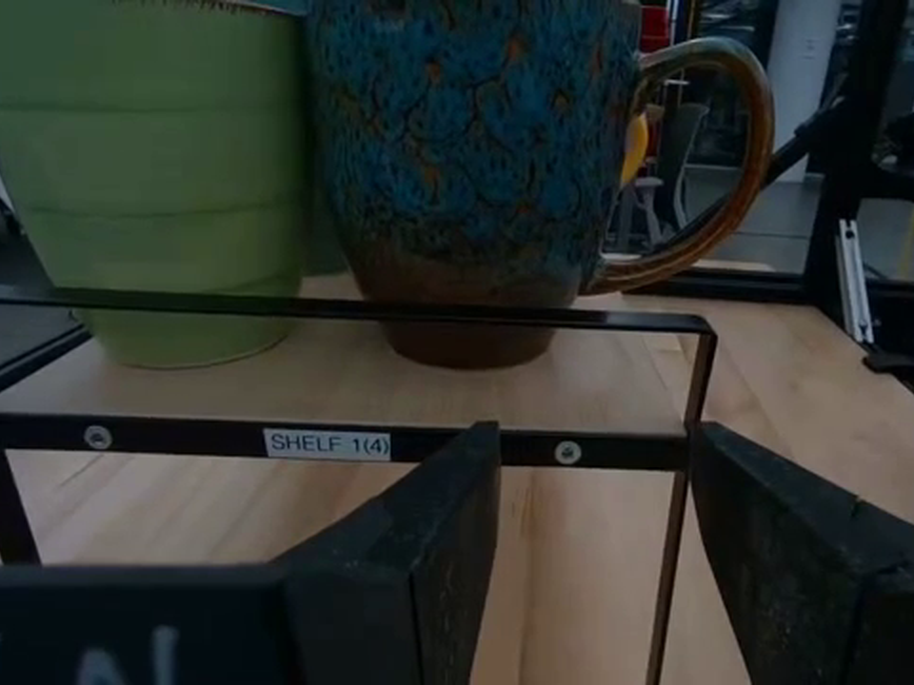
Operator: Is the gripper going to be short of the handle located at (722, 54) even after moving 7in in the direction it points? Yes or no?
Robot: no
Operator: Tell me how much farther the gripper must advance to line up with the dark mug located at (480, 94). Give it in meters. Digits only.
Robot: 0.067
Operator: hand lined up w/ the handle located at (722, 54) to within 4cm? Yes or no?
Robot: no
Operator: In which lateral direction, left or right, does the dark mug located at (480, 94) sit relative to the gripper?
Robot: left
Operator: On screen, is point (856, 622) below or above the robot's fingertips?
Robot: below
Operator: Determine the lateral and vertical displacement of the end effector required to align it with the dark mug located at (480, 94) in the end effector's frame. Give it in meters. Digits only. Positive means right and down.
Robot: [-0.028, -0.063]
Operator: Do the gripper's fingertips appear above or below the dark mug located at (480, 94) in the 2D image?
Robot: below
